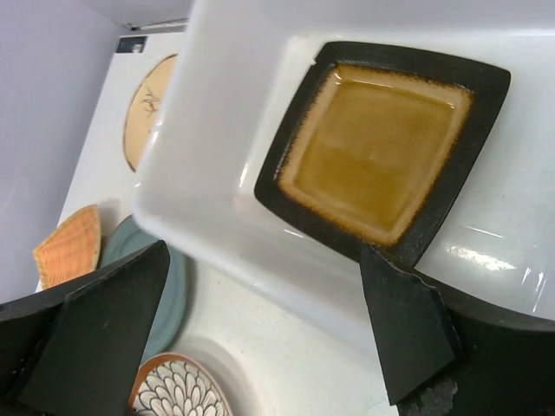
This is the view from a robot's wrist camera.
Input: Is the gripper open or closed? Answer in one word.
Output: Open
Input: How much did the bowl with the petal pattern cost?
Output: The photo doesn't show what the petal-patterned bowl cost, so I can't tell.
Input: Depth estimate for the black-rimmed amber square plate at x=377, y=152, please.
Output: Close to 32.7 cm.
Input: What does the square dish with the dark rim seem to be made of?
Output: Glazed ceramic
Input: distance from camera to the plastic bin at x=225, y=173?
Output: The depth is 41.7 cm.
